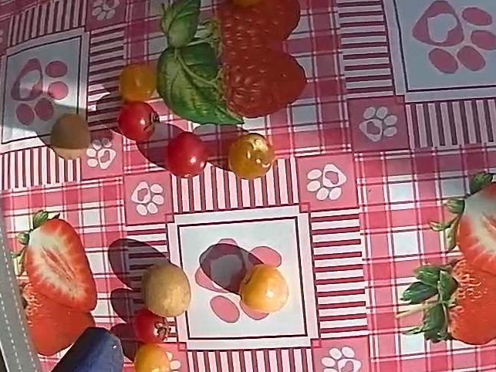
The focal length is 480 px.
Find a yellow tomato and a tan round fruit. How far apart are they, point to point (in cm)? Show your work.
Yellow tomato: pixel (264, 288), depth ≈ 22.8 cm
Tan round fruit: pixel (166, 284), depth ≈ 22.7 cm
Offset across the image ≈ 5.0 cm
Depth offset = 22.8 - 22.7 = 0.1 cm
Distance = sqrt(offset across the image^2 + depth offset^2) = sqrt(5.0^2 + 0.1^2) = 5.0 cm
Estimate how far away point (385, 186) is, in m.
0.246
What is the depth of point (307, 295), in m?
0.245
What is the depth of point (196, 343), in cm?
24.7
